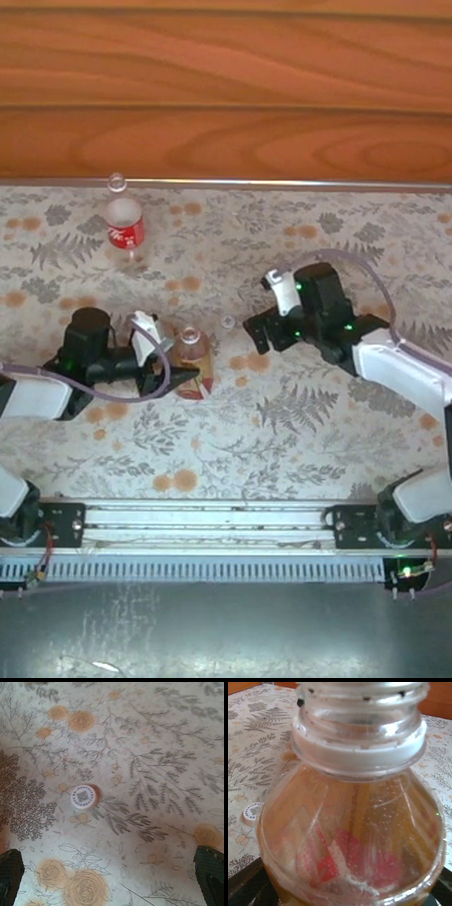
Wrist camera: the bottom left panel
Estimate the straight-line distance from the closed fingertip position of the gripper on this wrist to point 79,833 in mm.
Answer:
115

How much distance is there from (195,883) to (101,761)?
0.17m

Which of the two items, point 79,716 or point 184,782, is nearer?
point 184,782

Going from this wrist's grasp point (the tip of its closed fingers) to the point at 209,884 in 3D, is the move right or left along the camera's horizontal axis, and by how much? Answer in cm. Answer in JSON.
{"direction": "right", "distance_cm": 4.6}

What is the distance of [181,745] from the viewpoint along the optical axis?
0.789ft

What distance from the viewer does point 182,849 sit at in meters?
0.20

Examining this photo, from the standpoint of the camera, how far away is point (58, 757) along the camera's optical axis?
24.0 cm

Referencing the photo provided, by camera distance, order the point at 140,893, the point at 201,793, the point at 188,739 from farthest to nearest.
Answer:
the point at 188,739 > the point at 201,793 > the point at 140,893

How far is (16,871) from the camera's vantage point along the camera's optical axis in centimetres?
8.7

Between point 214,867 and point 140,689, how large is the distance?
0.28 metres

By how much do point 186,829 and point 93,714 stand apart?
0.20 m

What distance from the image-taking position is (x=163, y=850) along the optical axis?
0.641 ft

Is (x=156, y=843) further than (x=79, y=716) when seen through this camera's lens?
No

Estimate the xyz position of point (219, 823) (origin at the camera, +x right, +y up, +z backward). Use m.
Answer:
(0.118, -0.033, -0.204)

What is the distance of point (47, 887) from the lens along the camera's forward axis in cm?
18.5

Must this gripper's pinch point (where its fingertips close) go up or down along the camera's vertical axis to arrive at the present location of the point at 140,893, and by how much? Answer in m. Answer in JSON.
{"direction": "down", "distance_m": 0.066}

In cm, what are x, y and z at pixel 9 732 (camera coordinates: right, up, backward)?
(-15.0, 9.0, -25.8)

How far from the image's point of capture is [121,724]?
0.839ft

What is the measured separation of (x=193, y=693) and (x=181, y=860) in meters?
0.24

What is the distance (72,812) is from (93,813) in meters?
0.02

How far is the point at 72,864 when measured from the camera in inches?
7.58

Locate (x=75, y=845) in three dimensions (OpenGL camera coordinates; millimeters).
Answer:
(-41, -57, -199)

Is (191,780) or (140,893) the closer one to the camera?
(140,893)

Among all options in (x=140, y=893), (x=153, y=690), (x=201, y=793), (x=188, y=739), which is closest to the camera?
(x=140, y=893)

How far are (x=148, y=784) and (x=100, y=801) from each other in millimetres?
62

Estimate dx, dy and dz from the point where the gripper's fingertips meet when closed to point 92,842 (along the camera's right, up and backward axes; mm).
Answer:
(-20, -21, -104)

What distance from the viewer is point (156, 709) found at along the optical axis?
0.26 m
